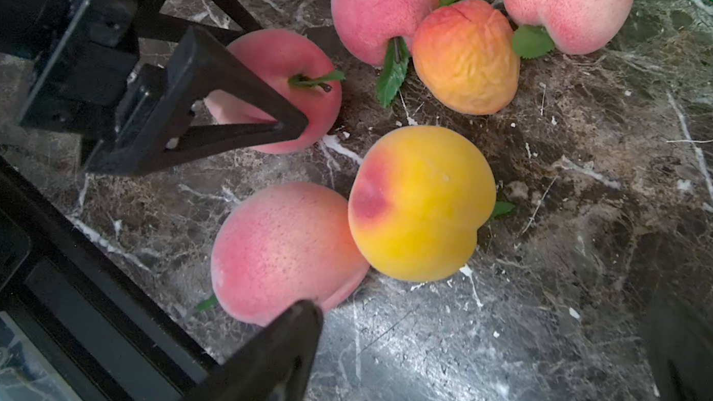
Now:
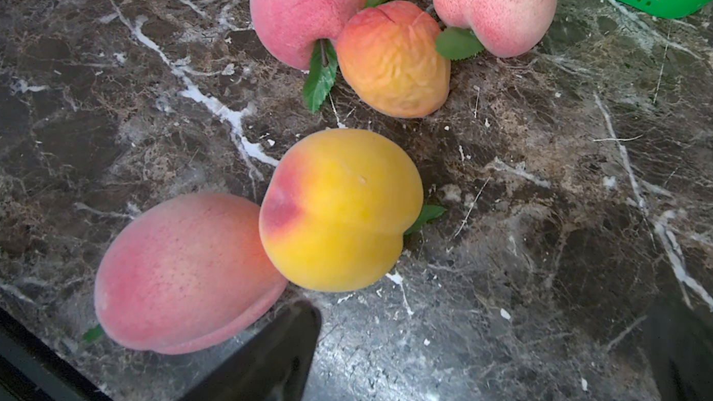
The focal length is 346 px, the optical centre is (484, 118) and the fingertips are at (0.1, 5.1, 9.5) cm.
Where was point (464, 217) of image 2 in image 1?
[531, 214]
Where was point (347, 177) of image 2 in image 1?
[433, 175]
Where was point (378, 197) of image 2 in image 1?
[460, 195]
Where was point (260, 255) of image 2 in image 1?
[347, 242]
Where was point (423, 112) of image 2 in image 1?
[492, 109]
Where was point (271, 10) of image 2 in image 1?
[353, 10]
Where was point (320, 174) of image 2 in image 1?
[407, 171]
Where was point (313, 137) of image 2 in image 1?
[397, 134]
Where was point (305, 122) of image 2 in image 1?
[376, 116]
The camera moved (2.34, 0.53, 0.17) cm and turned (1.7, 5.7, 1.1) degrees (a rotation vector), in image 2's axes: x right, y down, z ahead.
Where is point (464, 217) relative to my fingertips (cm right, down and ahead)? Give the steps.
Same point in image 1: (531, 214)
Lens distortion: small
Corrected for the turn = (531, 214) rotated by (-1.7, -5.7, -1.1) degrees = (498, 224)
Parallax in x = 498 − 464 = 34 px
Pixels from centre = 498 − 484 = 14 px
Depth = (focal length × move right − pixels from centre × move ahead) / parallax = (346 × 2.34 − 14 × 0.17) / 34 = (809.64 − 2.38) / 34 = 807.26 / 34 = 23.7 cm
Right of the camera ≈ -1.4 cm
Down from the camera ≈ 6.3 cm
From the fingertips = (right, down, depth) − fingertips = (-1.4, 6.3, 23.7) − (0.1, 5.1, 9.5) = (-1.5, 1.2, 14.2) cm
Is that point where the fingertips would close? no
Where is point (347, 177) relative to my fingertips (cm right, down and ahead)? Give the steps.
Same point in image 1: (433, 175)
Lens distortion: small
Corrected for the turn = (433, 175) rotated by (-1.7, -5.7, -1.1) degrees = (398, 188)
Parallax in x = 398 − 347 = 51 px
Pixels from centre = 398 − 484 = -86 px
Depth = (focal length × move right − pixels from centre × move ahead) / parallax = (346 × 2.34 − (-86) × 0.17) / 51 = (809.64 − (-14.62)) / 51 = 824.26 / 51 = 16.2 cm
Right of the camera ≈ -6.4 cm
Down from the camera ≈ 2.6 cm
From the fingertips = (right, down, depth) − fingertips = (-6.4, 2.6, 16.2) − (0.1, 5.1, 9.5) = (-6.5, -2.5, 6.7) cm
Is that point where the fingertips would close? no
